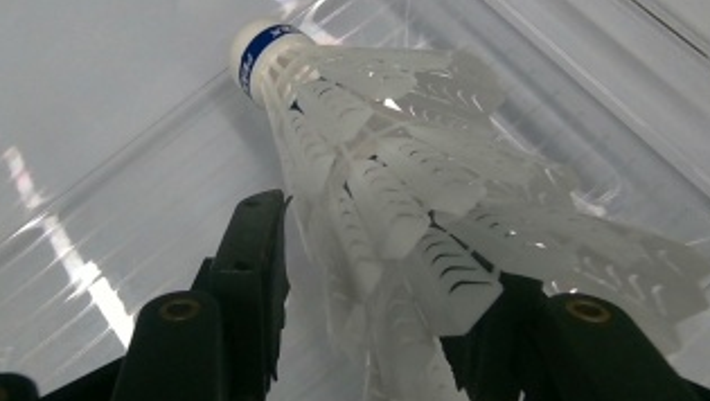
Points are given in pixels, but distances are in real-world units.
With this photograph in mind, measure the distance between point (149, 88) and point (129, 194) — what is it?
4.2cm

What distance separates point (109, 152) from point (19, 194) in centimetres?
3.7

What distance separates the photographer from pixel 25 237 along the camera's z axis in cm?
16.3

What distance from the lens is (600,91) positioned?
16.9cm

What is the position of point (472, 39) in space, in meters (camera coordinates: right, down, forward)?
(0.041, -0.056, 0.178)

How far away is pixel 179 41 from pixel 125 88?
0.089 ft

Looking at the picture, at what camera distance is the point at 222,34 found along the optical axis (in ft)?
0.601

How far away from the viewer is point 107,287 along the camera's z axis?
0.156 metres

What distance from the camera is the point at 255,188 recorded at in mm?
164

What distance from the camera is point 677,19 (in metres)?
0.176

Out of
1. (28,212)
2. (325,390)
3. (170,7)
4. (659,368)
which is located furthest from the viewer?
(170,7)

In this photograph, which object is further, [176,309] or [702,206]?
[702,206]

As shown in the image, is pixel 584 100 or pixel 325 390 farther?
pixel 584 100

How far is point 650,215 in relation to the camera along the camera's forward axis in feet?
0.511

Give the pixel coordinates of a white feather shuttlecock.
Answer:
[379, 120]

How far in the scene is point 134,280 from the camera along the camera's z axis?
0.513 feet

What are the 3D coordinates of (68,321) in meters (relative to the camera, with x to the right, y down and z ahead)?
(-0.095, 0.040, 0.153)

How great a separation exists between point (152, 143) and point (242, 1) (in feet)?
0.213
